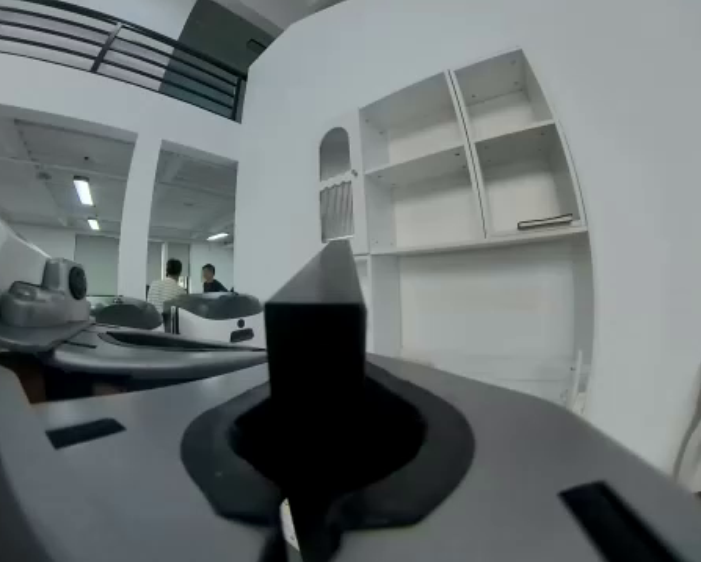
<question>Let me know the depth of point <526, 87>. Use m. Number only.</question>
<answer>0.596</answer>
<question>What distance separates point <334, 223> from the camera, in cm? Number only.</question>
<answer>96.3</answer>
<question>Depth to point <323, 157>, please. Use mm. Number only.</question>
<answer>979</answer>
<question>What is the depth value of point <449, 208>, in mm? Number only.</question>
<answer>916</answer>
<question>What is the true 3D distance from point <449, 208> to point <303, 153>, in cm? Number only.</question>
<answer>105.0</answer>
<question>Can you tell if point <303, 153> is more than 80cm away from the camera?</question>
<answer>Yes.</answer>
